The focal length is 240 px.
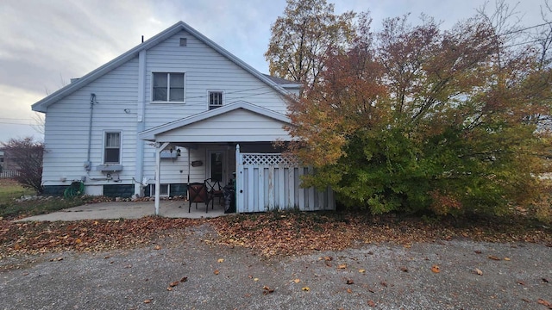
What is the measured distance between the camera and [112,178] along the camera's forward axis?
1027cm

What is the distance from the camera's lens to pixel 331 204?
22.8 feet

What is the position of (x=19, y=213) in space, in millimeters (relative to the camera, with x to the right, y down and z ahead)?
(-7636, 1758, 7074)

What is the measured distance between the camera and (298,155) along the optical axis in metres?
5.61

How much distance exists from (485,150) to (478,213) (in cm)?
198

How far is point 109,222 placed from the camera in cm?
619

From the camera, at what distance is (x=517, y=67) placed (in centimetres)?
501

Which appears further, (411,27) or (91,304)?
(411,27)

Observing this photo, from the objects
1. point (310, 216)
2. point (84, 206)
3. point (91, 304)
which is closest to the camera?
point (91, 304)

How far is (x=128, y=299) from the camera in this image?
2.88m

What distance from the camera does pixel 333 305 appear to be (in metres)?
2.71

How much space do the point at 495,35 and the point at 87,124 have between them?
14012 mm

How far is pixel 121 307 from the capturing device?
2699 millimetres

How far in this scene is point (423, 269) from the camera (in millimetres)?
3623

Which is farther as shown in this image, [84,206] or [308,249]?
[84,206]

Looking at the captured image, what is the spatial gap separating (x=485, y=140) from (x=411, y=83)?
1.96 m

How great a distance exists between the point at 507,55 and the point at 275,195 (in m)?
6.36

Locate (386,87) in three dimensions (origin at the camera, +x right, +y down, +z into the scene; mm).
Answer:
(2513, -1535, 5391)

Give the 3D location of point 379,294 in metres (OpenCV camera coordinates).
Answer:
(1.27, 1.73, 2.93)

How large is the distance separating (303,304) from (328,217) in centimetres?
371

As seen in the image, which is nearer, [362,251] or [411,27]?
[362,251]

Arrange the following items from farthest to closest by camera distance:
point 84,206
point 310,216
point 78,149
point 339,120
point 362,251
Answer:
point 78,149 > point 84,206 > point 310,216 > point 339,120 > point 362,251

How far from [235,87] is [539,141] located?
32.1 ft
